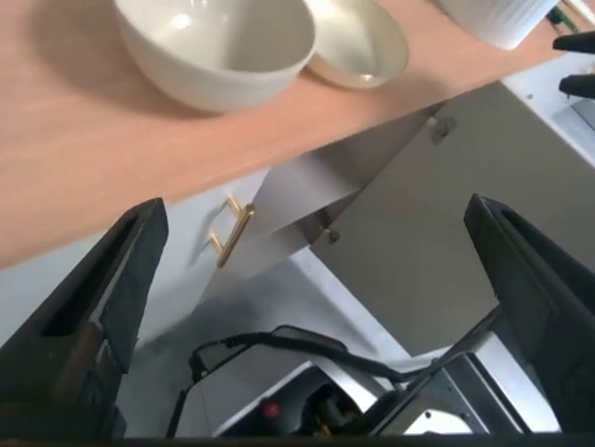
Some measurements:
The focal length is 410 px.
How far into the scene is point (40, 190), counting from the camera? Somewhere near 0.226 m.
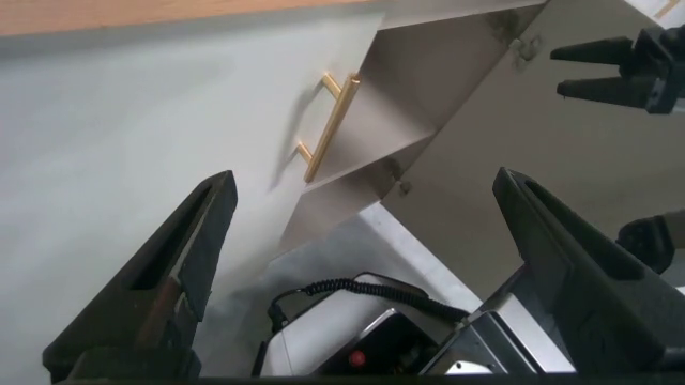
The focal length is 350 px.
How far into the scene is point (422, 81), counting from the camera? Somewhere near 0.694 m.
